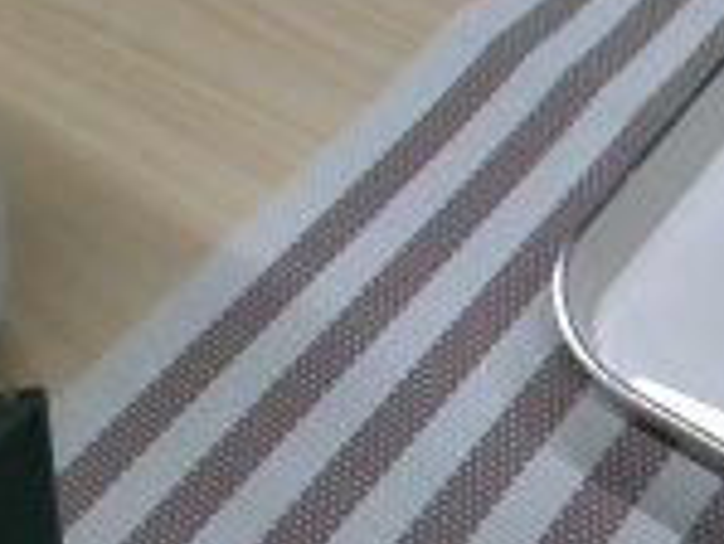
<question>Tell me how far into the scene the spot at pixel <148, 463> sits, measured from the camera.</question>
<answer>approx. 22.6cm</answer>
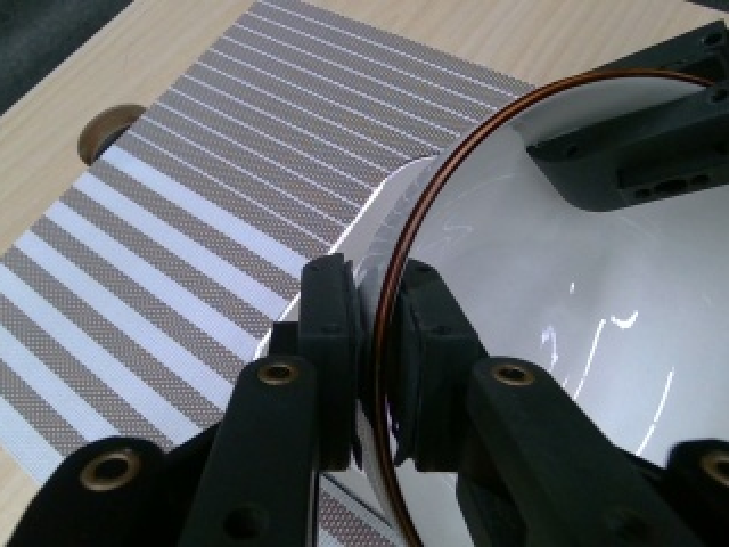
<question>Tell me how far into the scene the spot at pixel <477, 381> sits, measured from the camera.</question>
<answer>approx. 7.0cm</answer>
